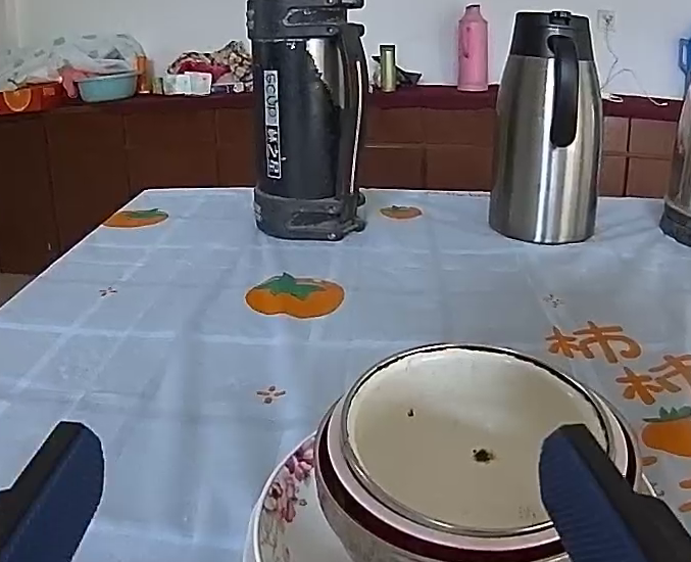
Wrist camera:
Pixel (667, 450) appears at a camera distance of 34.5 cm.
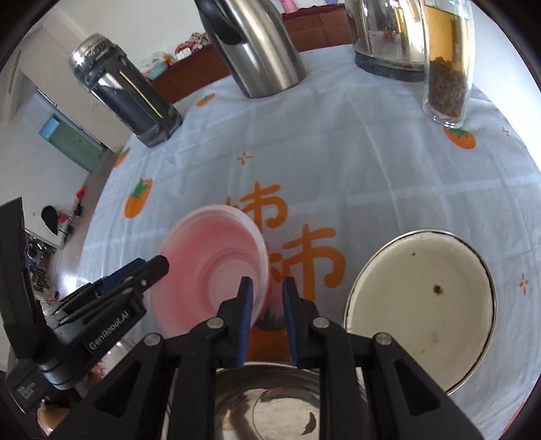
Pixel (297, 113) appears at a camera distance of 25.3 cm.
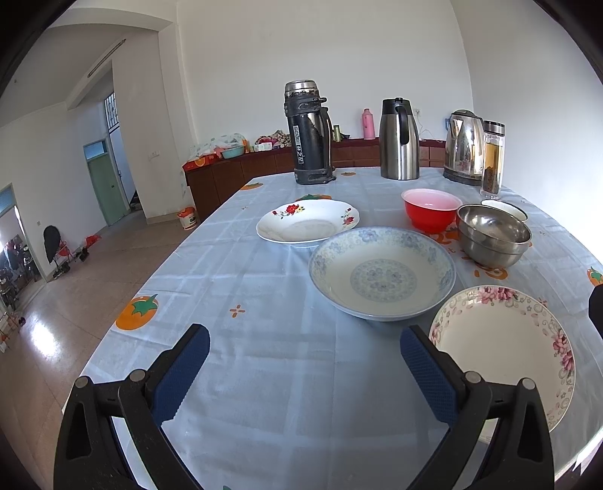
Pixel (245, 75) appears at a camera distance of 208.8 cm.
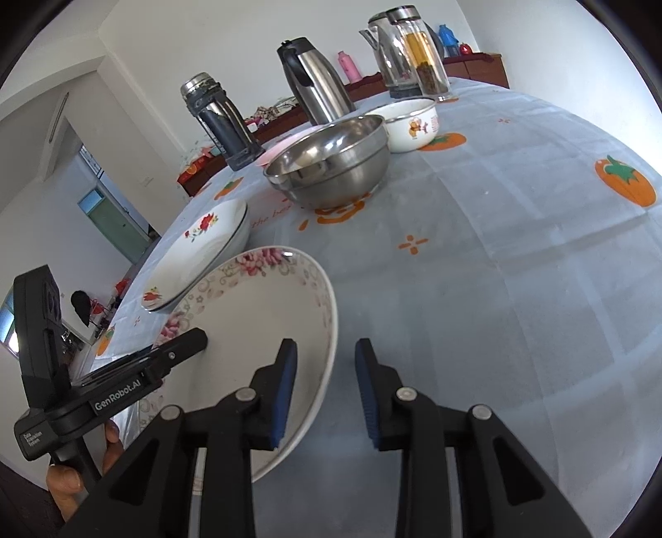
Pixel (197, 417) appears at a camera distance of 7.0 cm.
